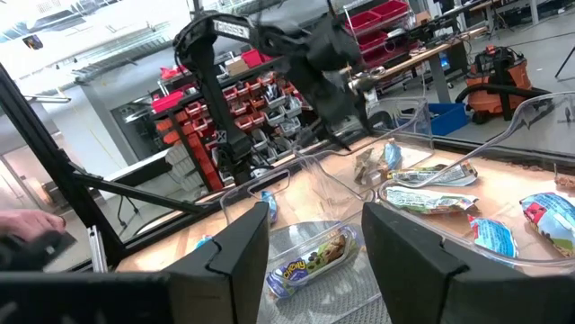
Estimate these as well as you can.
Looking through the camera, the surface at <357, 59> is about 0.47 m away.
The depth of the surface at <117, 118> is 4.79 m.
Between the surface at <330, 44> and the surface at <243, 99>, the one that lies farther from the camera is the surface at <243, 99>.
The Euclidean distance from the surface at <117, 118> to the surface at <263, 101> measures 3.65 m.
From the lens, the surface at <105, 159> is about 4.79 m away.
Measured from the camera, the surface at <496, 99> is 2.42 m away.
